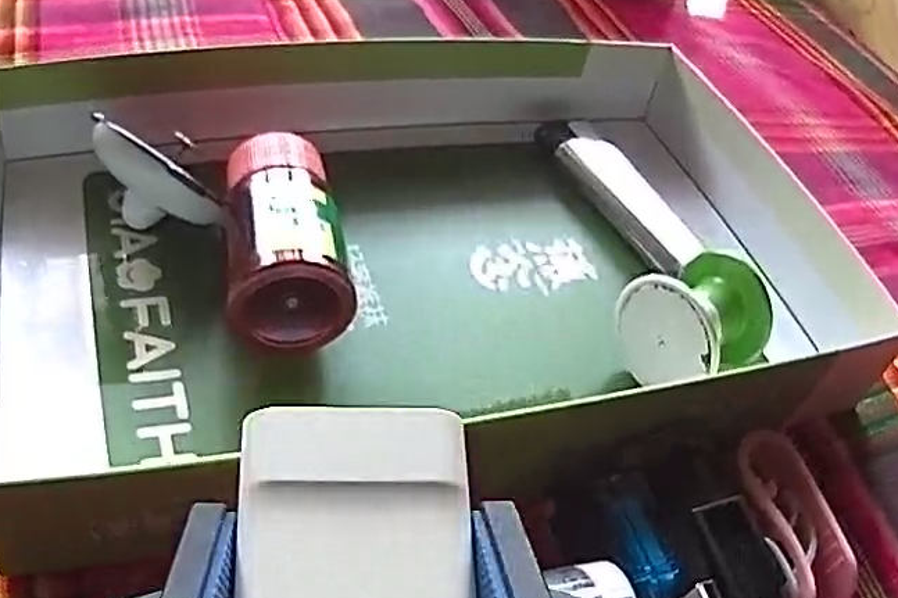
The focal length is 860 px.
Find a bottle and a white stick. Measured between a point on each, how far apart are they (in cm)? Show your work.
Bottle: pixel (287, 247), depth ≈ 19.7 cm
White stick: pixel (621, 199), depth ≈ 26.4 cm
Gap in the image plane ≈ 10.4 cm
Depth gap = 26.4 - 19.7 = 6.7 cm
Distance = sqrt(gap in the image plane^2 + depth gap^2) = sqrt(10.4^2 + 6.7^2) = 12.4 cm
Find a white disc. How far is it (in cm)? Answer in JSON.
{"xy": [149, 185], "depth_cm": 22.1}
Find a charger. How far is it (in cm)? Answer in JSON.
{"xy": [353, 559], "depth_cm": 10.7}
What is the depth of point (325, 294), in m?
0.205
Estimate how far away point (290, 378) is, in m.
0.210
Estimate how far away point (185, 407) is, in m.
0.200
